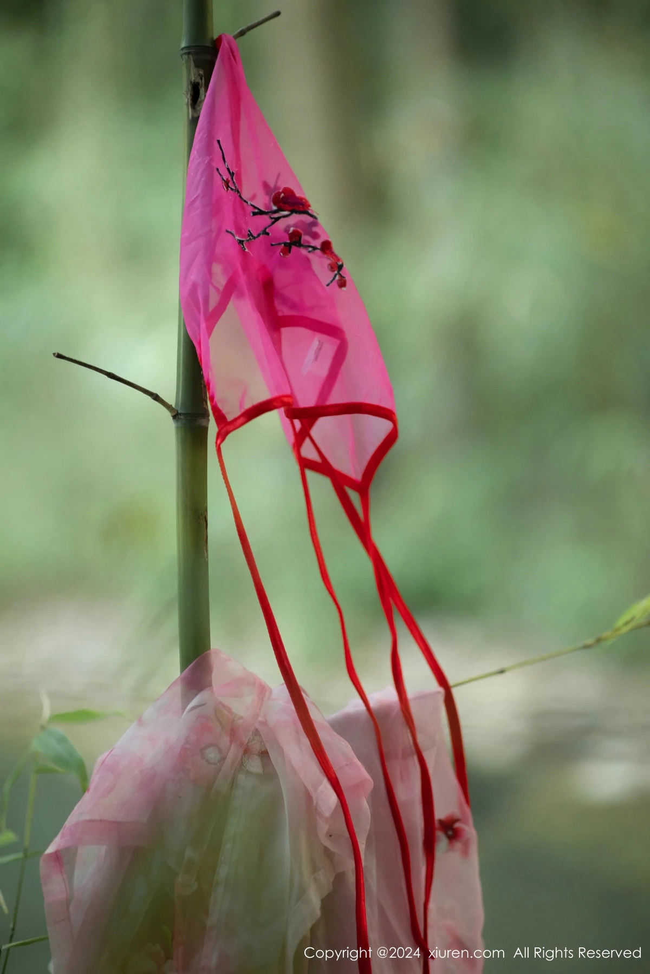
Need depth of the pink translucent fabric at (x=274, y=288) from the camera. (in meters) around 0.863m
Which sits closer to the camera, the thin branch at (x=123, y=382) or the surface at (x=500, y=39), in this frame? the thin branch at (x=123, y=382)
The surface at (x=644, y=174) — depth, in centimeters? around 120.2cm
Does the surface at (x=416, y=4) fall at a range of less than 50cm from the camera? no
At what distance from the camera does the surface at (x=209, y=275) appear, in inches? around 31.7in
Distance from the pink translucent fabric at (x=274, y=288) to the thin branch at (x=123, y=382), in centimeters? around 14.6cm
